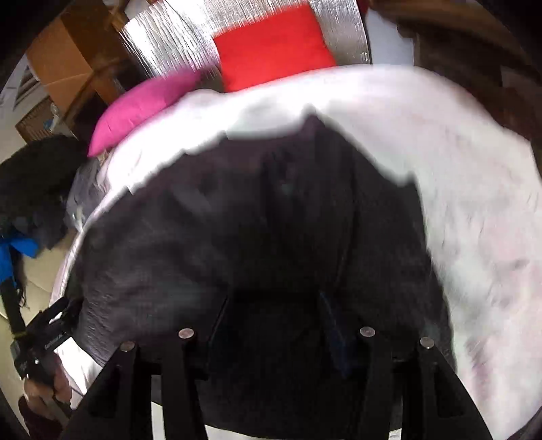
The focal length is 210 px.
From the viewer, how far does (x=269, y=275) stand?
0.396 ft

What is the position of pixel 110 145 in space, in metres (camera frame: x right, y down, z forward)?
(-0.567, -0.318, 0.502)

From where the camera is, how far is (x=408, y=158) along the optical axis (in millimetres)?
187

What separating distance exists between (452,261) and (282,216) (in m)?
0.138

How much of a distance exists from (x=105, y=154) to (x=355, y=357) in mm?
847

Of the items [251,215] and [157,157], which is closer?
[251,215]

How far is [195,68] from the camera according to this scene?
65.8cm

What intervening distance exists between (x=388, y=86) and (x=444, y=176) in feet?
0.939

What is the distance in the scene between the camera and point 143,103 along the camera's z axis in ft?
1.318

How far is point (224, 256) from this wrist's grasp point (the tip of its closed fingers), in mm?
42

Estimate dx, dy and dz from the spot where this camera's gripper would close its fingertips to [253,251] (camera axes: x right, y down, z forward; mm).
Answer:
(-14, -27, 2)

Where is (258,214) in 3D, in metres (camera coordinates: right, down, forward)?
(-0.011, -0.016, 0.144)

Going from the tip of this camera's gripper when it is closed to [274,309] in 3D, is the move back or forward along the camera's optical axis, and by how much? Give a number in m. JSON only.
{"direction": "back", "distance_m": 0.020}

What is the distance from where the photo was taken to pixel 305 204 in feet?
0.471

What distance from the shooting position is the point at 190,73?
0.681 m

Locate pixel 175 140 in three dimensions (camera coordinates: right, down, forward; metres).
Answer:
(-0.260, -0.253, 0.460)

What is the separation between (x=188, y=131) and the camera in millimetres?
457

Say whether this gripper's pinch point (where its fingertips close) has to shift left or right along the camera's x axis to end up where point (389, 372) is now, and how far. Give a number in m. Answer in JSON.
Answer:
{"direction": "right", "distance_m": 0.034}

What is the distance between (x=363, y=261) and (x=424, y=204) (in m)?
0.102

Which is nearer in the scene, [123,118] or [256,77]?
[123,118]

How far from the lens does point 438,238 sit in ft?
0.428

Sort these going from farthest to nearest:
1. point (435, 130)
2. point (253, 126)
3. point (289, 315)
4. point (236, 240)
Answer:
point (253, 126) → point (435, 130) → point (236, 240) → point (289, 315)

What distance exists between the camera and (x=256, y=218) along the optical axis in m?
0.142

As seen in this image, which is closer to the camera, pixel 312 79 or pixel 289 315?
pixel 289 315

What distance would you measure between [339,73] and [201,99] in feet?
1.357

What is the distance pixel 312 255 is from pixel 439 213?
0.430 feet

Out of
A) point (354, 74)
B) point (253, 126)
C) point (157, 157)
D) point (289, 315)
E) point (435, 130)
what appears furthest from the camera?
point (157, 157)
